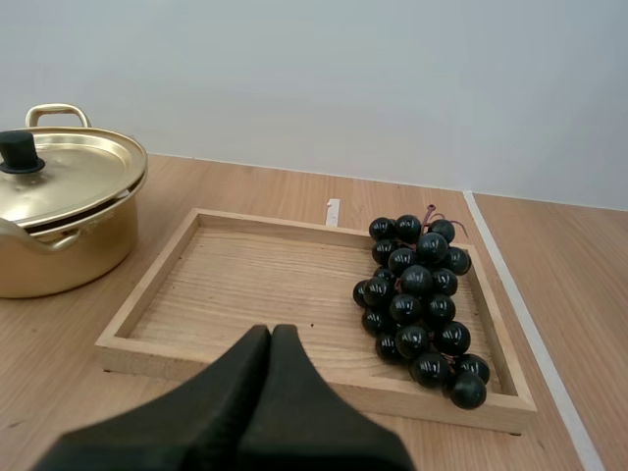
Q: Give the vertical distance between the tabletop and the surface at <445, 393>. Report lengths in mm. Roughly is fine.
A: 28 mm
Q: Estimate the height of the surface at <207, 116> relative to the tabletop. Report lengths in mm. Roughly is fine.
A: 57 mm
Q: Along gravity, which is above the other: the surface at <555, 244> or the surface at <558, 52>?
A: the surface at <558, 52>
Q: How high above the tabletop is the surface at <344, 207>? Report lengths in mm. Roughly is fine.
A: 0 mm
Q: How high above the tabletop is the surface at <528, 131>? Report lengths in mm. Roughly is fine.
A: 84 mm
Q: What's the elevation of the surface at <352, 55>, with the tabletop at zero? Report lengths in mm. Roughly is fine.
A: 141 mm
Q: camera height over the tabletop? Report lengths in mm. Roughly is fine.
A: 220 mm
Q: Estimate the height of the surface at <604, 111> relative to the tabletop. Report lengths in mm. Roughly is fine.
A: 114 mm
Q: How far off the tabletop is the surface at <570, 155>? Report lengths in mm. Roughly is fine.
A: 62 mm
